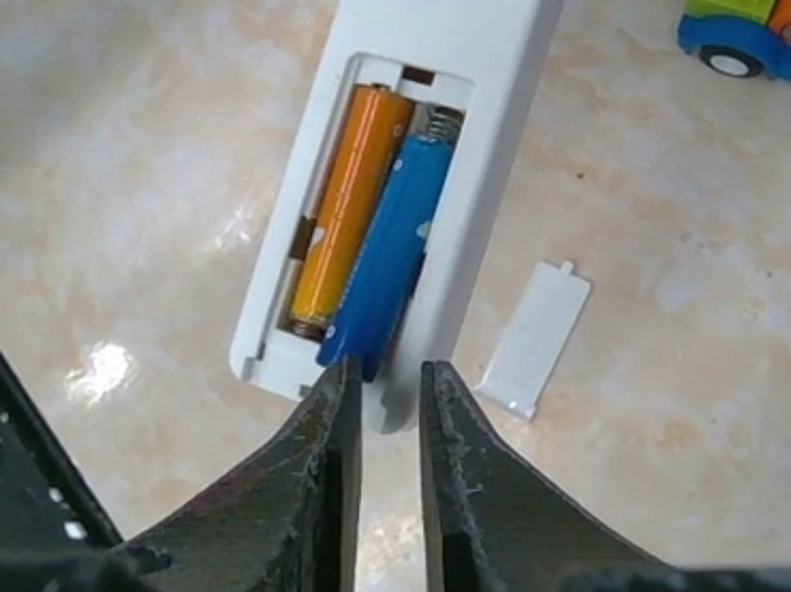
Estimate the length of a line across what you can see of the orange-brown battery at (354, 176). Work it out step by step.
Actual size ~ 4.3 cm
Edge pixels: (298, 325), (387, 91)
Apparent size = sqrt((387 - 298)**2 + (325 - 91)**2) = 250 px
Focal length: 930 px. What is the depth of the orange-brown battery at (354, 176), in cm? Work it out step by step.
Distance from the camera = focal length * actual size / apparent size = 930 * 4.3 / 250 = 16.0 cm
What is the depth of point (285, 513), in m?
0.09
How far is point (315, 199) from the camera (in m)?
0.16
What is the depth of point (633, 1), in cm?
39.2
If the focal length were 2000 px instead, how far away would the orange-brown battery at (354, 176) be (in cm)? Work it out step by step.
Distance from the camera = focal length * actual size / apparent size = 2000 * 4.3 / 250 = 34.4 cm
